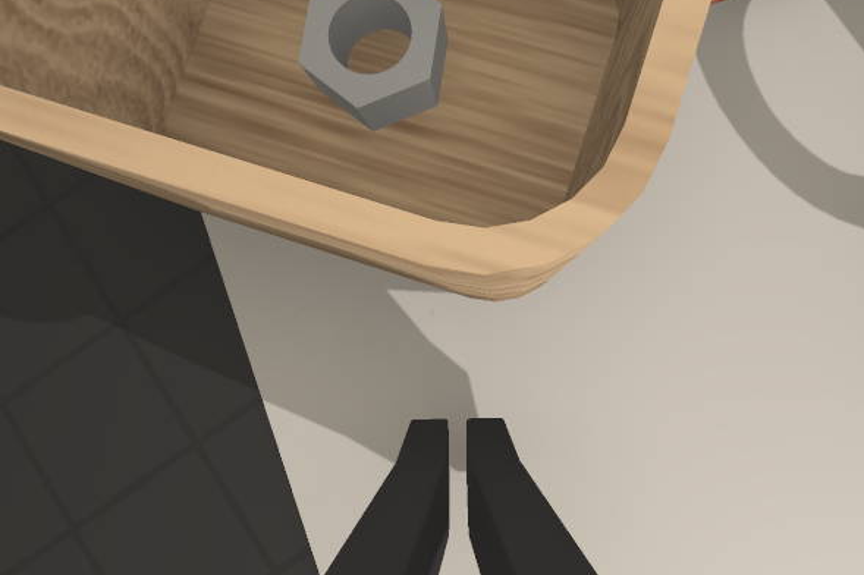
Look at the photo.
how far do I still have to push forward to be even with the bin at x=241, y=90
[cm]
4.4 cm

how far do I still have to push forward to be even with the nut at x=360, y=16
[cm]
3.9 cm

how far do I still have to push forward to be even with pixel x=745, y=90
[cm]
3.5 cm

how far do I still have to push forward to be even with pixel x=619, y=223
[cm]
2.5 cm

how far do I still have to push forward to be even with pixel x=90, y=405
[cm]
2.1 cm

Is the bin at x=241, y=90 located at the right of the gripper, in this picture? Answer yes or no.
no

